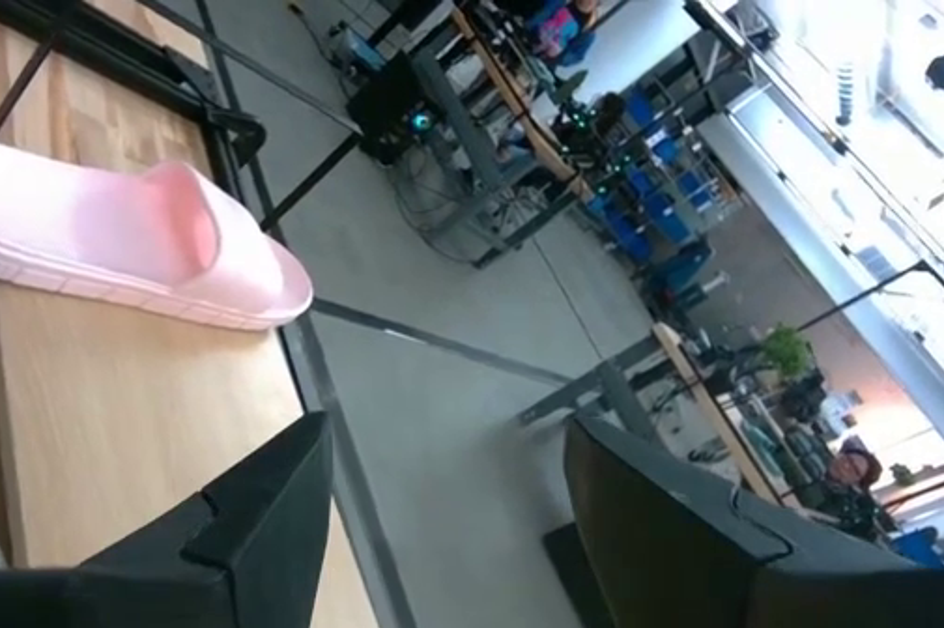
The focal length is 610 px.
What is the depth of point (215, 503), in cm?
7.1
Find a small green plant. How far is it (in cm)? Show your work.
Pixel: (786, 346)
Opposite edges: (770, 335), (804, 369)
Apparent size = sqrt((804 - 770)^2 + (369 - 335)^2) = 48 px
Physical size ≈ 18.5 cm
Distance = focal length * physical size / apparent size = 610 * 18.5 / 48 = 235.1 cm
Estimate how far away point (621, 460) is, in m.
0.086
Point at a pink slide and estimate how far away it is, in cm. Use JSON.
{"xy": [144, 242], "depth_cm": 37.1}
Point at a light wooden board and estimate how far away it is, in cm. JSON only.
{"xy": [144, 395], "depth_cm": 34.1}
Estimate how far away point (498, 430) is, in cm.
282.0
